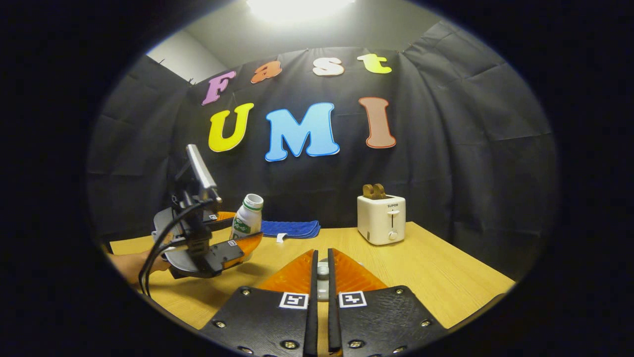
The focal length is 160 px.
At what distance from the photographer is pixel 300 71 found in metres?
0.74

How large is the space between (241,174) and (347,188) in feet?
1.70

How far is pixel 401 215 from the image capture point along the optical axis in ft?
1.36

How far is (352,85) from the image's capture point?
2.315ft

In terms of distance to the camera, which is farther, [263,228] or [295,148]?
[295,148]

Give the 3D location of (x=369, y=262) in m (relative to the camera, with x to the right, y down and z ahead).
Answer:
(0.130, 0.225, 0.329)

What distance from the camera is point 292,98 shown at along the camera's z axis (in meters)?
0.72

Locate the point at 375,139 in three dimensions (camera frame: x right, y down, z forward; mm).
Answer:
(274, -229, 677)

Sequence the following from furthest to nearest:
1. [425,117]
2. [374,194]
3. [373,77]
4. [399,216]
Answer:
[373,77] → [425,117] → [374,194] → [399,216]

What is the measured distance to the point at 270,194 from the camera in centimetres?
71.1

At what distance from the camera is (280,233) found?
1.830 feet

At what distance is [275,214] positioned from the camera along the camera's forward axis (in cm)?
72.5

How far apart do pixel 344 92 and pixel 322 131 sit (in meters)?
0.30

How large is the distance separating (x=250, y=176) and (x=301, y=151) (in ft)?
0.92

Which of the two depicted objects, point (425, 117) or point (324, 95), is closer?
point (425, 117)

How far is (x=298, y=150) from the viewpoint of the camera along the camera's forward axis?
68.7 centimetres

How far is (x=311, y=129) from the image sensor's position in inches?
27.30

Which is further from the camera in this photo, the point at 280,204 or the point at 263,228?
the point at 280,204

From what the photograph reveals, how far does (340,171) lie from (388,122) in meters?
0.39

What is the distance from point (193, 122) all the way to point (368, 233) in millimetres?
1232

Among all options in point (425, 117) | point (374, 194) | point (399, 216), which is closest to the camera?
point (399, 216)

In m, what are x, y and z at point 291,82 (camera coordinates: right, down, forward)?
(-0.149, -0.670, 0.737)

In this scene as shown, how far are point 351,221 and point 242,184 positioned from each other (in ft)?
1.84
